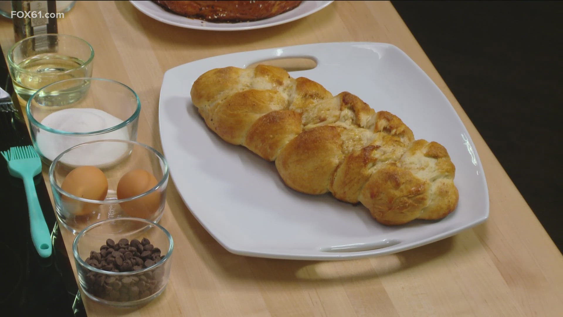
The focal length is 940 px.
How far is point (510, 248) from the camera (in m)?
1.070
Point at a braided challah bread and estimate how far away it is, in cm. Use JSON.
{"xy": [328, 141], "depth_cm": 106.6}
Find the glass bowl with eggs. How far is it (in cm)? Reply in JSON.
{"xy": [108, 182], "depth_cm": 106.6}
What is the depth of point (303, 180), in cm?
107.3
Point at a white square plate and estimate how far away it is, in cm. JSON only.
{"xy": [288, 211], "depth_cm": 107.0}
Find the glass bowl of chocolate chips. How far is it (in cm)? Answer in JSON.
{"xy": [123, 260], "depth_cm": 95.0}
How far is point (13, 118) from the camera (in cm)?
117.9
